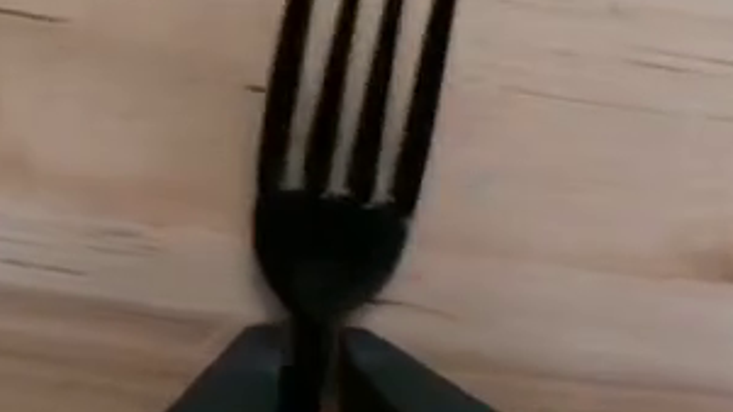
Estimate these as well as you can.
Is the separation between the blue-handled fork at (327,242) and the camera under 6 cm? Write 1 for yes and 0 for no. 0
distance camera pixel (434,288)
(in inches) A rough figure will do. 4
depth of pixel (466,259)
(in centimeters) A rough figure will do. 11
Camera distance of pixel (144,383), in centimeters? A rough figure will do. 10
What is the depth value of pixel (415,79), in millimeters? 106
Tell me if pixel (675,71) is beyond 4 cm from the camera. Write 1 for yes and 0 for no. 1
